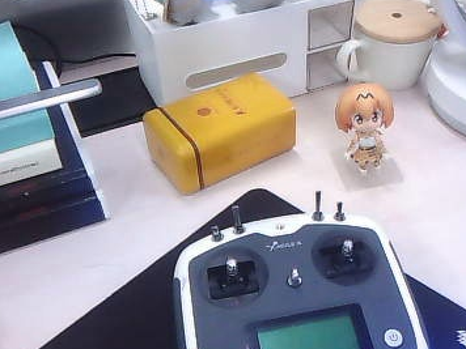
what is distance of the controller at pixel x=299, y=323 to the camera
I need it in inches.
about 16.6 inches
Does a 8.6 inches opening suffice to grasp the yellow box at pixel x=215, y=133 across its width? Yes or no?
yes
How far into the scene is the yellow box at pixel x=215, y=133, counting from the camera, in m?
about 0.571 meters
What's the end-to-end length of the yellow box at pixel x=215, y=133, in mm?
about 150 millimeters
